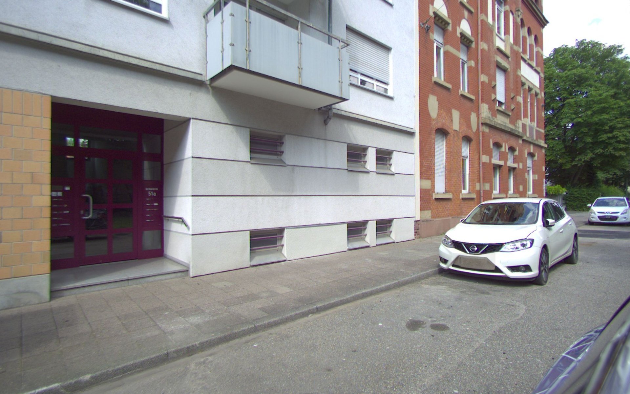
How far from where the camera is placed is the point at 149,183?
6907 millimetres

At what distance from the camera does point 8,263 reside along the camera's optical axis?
429 centimetres

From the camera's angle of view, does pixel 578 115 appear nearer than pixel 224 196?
No

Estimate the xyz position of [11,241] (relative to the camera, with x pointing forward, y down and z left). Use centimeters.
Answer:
(432, 61, 397)

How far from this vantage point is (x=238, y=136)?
21.6ft

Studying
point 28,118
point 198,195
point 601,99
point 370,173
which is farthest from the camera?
point 601,99

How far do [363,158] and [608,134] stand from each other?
109 feet

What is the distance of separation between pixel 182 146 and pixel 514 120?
1737 cm

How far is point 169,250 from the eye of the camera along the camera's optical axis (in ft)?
22.4

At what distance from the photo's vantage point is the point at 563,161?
36.7 m

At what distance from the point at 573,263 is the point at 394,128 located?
559 centimetres

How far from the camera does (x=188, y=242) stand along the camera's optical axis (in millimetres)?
6057

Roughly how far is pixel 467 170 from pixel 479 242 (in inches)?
379

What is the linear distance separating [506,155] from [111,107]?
1679 cm

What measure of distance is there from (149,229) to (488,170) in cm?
1383

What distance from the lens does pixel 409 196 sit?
10.7 m

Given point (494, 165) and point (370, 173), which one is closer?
point (370, 173)

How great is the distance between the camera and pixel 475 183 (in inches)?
557

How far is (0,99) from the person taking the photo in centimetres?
428

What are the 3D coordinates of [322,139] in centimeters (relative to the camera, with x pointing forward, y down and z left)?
(813, -128, -28)

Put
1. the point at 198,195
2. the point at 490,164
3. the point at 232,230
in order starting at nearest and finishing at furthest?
the point at 198,195, the point at 232,230, the point at 490,164

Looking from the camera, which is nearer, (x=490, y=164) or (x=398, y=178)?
(x=398, y=178)

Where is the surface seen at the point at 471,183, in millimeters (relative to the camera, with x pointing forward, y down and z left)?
(14257, -414, -7007)
